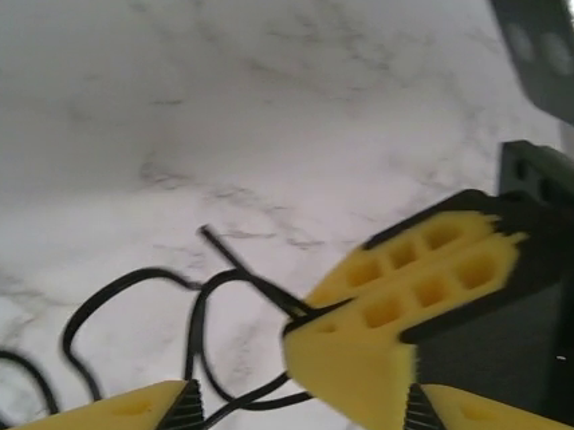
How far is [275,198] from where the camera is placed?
303mm

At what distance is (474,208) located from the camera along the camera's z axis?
144 mm

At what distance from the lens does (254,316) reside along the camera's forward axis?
282 millimetres

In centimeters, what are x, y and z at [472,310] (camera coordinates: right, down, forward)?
(4.1, 2.1, 11.2)

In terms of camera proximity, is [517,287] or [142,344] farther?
[142,344]

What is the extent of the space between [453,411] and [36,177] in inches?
7.66

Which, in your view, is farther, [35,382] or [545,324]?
[35,382]

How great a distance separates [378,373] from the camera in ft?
0.381

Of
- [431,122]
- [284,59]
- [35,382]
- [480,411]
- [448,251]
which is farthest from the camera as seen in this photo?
[431,122]

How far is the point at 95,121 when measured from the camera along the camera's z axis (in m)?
0.237

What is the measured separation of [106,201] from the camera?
0.771ft

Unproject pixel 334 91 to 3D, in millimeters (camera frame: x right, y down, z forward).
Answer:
(32, -81, 350)

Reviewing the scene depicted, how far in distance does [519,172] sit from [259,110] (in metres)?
0.174

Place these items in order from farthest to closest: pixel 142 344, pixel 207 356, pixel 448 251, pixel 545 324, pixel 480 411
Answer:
pixel 207 356, pixel 142 344, pixel 448 251, pixel 545 324, pixel 480 411

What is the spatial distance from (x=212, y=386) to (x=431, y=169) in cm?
25.6

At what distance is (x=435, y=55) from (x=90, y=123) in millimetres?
313

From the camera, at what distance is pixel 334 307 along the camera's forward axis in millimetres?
137

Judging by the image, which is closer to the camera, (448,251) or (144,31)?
(448,251)

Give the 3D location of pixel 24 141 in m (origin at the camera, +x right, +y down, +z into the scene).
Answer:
(-0.106, -0.030, 0.215)

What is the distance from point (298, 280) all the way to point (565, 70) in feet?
0.715

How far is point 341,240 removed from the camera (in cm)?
33.7

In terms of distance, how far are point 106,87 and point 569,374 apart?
0.215 meters

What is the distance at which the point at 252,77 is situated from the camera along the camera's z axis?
0.303 m
